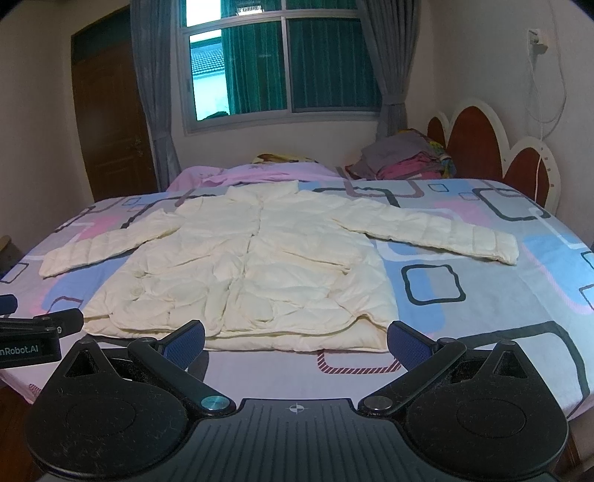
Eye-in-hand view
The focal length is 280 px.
depth check: the surface at (466, 144) vs the scalloped red headboard at (494, 156), which is farther
The surface at (466, 144) is deeper.
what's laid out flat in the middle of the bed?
a cream puffer jacket
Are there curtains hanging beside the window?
Yes, grey curtains hang on both sides of the window.
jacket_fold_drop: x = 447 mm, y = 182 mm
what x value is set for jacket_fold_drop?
447 mm
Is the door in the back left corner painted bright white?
No, the door is brown.
Would you say the cream quilted jacket at (253, 271) sits under 100 centimeters away from the camera? Reply YES or NO.
YES
What's the depth to the surface at (127, 306)? No need to be exact.
That's 38 centimeters.
